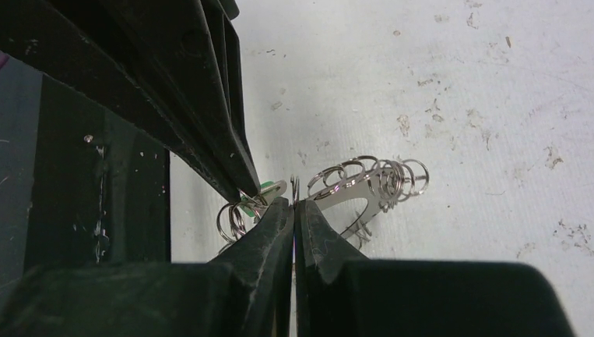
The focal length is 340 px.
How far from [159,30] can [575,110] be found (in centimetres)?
36.6

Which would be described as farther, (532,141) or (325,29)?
(325,29)

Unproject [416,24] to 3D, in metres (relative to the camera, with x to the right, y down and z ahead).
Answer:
(0.124, -0.148, 0.345)

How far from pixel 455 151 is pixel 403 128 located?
0.050 metres

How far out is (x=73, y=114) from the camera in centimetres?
34.8

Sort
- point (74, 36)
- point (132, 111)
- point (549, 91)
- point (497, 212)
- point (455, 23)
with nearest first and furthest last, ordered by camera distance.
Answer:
point (74, 36) → point (132, 111) → point (497, 212) → point (549, 91) → point (455, 23)

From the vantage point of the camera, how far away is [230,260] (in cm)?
8.0

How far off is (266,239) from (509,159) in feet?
0.942

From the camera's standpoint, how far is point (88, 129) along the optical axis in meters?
0.342

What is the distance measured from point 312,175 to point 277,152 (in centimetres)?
4.0

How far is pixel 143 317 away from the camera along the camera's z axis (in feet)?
0.102

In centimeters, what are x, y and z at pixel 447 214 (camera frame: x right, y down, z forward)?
(13.1, 4.0, 29.2)

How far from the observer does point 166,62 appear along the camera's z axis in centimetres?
10.2

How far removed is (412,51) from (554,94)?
0.139m

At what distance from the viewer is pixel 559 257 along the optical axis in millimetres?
275

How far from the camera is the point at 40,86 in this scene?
362 millimetres

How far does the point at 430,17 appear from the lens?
0.346m

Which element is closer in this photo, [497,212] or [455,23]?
[497,212]

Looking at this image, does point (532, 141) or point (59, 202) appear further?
point (59, 202)

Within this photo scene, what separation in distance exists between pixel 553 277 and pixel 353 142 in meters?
0.199

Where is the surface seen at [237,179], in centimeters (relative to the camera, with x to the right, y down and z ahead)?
(-2.5, 0.5, 14.5)

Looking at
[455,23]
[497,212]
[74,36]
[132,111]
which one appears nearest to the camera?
[74,36]

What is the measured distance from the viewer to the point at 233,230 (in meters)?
0.284
